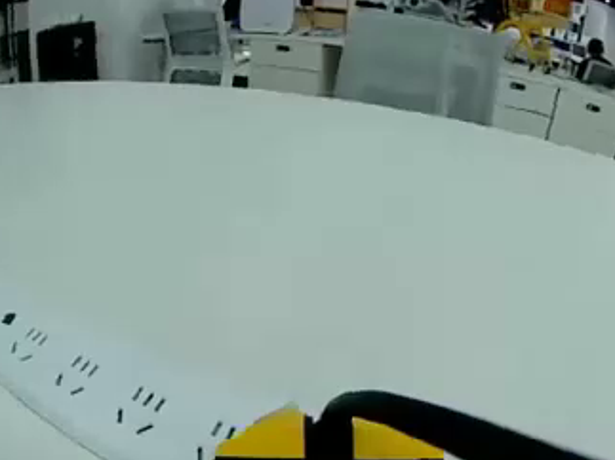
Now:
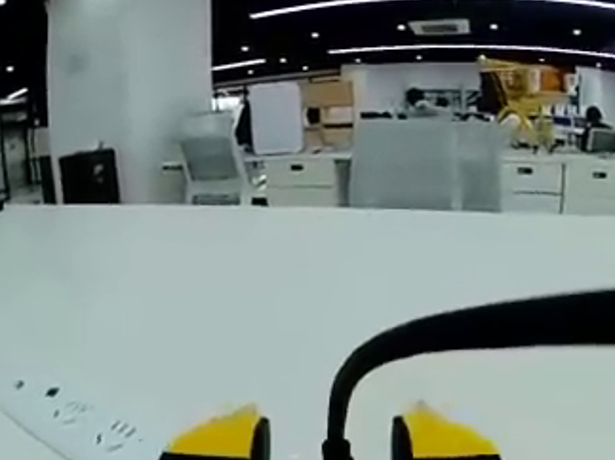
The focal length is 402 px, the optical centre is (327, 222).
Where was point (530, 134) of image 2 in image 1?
[527, 51]
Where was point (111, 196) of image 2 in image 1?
[89, 71]
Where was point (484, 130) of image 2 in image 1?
[482, 39]
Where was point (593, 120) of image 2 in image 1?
[593, 53]
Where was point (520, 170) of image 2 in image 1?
[513, 85]
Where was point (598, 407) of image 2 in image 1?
[583, 386]
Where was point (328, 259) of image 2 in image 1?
[313, 160]
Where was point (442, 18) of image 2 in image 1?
out of view
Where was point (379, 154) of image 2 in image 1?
[371, 47]
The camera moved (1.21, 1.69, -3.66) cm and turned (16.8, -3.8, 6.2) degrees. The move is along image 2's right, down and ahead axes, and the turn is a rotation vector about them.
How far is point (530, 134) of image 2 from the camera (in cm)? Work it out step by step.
Match in image 1: (527, 51)
Lens distortion: too large to triangulate
Estimated depth ≈ 228.4 cm
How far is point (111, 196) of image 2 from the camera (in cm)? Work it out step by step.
Match in image 1: (89, 71)
Lens distortion: too large to triangulate
Estimated depth ≈ 241.0 cm
